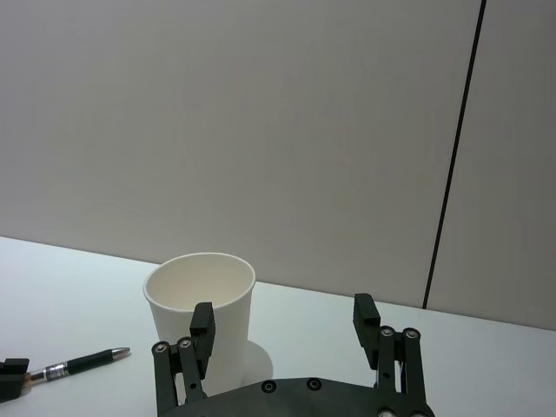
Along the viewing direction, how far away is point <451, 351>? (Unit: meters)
I'd say 0.360m.
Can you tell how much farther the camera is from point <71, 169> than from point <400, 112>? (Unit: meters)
Point <71, 169> is 0.156m farther back.
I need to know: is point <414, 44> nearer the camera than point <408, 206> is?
yes
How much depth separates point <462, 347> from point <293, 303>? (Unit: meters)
It's 0.068m farther away.
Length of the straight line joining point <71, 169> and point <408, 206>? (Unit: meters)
Roughly 0.471m.
